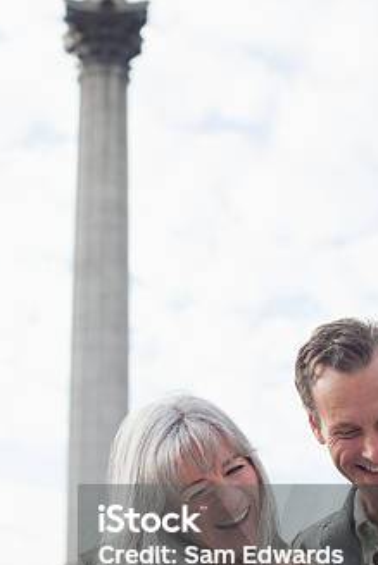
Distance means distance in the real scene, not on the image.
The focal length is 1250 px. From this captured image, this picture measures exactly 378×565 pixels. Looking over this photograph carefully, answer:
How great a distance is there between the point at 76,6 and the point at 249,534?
89.8ft

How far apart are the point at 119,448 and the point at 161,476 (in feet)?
0.65

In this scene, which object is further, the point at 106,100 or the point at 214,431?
the point at 106,100

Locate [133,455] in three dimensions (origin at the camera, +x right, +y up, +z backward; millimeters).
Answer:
(-157, -493, -3536)

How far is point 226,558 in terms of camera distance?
3502mm

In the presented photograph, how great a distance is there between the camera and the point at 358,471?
3816 millimetres

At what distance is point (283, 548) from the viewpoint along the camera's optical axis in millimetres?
3616

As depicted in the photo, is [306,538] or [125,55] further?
[125,55]

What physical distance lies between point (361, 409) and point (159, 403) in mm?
630

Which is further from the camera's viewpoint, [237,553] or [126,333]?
[126,333]

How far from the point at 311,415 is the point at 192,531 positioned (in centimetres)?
72

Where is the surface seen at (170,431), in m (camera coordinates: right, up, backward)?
(-0.05, -0.42, -3.53)

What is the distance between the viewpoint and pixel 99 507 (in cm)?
358

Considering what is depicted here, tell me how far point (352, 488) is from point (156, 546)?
830 mm

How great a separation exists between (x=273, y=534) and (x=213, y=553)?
7.6 inches

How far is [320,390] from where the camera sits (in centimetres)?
386

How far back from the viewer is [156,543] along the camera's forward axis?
341cm

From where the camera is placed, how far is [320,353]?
12.7 ft

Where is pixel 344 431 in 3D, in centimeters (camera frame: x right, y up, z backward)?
(47, -46, -381)

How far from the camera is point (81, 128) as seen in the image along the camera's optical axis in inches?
1139

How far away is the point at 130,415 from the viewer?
11.9ft
